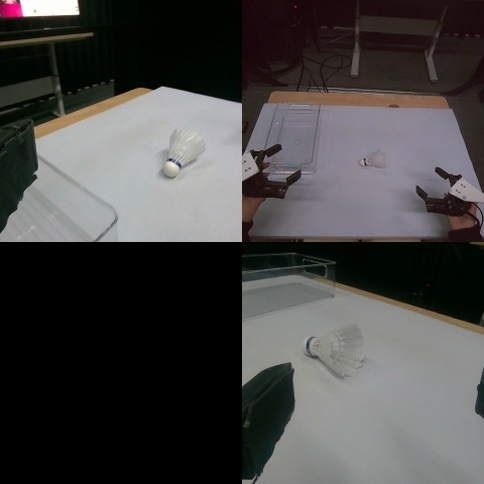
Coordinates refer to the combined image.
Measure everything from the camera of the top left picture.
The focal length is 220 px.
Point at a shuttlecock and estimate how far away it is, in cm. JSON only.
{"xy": [182, 151], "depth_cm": 35.1}
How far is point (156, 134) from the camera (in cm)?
46.9
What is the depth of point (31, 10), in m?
1.52
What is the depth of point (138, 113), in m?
0.57
